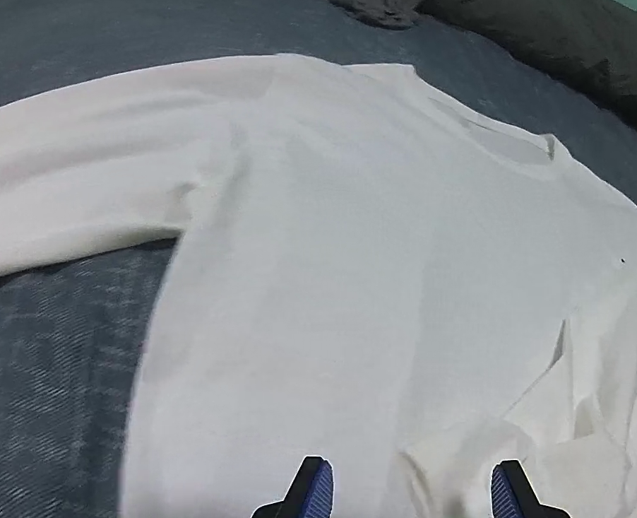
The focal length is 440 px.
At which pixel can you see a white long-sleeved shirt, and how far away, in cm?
[380, 265], 19.1 cm

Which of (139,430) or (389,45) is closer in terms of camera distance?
(139,430)

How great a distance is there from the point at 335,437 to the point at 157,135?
0.171 meters

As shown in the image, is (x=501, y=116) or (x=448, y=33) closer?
(x=501, y=116)

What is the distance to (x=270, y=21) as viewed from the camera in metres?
0.421

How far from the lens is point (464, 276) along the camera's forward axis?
0.675 feet

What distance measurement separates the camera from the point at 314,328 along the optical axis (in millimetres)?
161

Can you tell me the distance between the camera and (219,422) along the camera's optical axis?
0.130 m

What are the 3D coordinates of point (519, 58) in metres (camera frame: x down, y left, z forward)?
(-0.412, -0.357, 0.725)

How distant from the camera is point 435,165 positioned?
274 mm

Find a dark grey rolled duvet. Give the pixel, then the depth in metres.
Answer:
[551,25], 0.681 metres

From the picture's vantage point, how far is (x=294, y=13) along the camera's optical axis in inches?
18.45

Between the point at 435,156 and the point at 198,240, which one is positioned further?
the point at 435,156

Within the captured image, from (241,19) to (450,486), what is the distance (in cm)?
45.1

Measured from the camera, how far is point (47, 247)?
0.150 m

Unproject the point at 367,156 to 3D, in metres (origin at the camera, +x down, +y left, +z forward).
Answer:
(-0.060, -0.026, 0.249)

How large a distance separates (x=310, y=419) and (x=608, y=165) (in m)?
0.555

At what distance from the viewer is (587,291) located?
0.238m

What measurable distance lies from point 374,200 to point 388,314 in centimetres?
7.2
